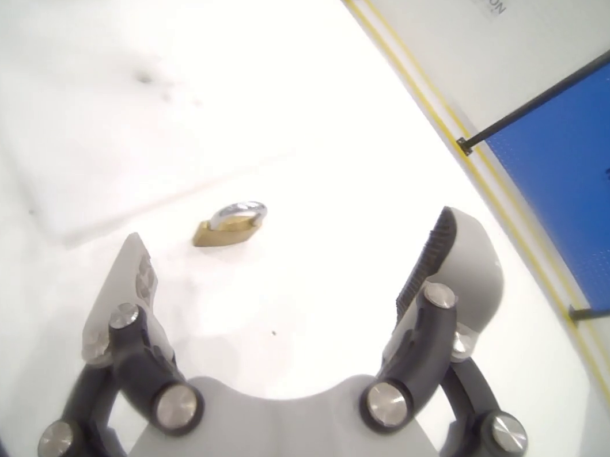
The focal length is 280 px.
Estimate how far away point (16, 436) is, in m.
0.12
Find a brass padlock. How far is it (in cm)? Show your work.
Location: (233, 224)
Edges: (194, 234), (266, 215)
Apparent size = √((266 - 194)² + (234 - 215)²) = 74 px
Real size ≈ 5.1 cm
Distance from the camera = focal length × real size / apparent size = 280 × 5.1 / 74 = 19.3 cm
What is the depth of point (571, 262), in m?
1.78
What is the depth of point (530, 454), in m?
0.29
